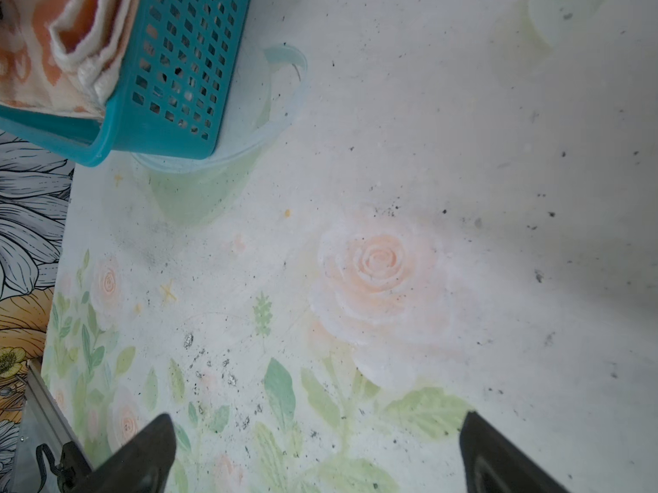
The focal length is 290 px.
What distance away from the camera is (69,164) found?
499 mm

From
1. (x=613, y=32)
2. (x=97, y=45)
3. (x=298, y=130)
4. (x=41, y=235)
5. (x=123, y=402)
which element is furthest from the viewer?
(x=41, y=235)

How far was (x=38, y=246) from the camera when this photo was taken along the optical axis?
48.2 centimetres

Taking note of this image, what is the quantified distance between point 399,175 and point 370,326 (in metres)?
0.097

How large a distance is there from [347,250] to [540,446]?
0.147 m

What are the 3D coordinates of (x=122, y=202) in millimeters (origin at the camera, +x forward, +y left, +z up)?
(374, 272, 53)

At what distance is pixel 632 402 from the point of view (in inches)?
5.29

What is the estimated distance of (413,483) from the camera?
6.93 inches

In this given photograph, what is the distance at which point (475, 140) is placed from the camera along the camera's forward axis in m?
0.176

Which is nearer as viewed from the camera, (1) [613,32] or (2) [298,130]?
(1) [613,32]

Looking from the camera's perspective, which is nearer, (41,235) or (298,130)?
(298,130)

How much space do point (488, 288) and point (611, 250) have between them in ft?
0.178

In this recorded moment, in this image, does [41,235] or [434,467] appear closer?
[434,467]

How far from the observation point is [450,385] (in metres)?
0.171

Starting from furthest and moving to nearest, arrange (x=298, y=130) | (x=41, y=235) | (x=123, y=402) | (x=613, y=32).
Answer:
1. (x=41, y=235)
2. (x=123, y=402)
3. (x=298, y=130)
4. (x=613, y=32)

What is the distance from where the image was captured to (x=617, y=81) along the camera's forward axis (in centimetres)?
14.8

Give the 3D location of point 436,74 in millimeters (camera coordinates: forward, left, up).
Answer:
(190, -67, 101)

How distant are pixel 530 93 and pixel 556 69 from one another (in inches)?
0.55

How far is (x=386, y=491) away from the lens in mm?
183

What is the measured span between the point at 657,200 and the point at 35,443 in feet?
2.623

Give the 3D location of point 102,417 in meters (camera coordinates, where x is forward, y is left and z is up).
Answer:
(0.367, 0.305, -0.216)

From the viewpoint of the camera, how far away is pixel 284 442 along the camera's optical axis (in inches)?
8.83

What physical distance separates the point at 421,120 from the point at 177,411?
0.339m
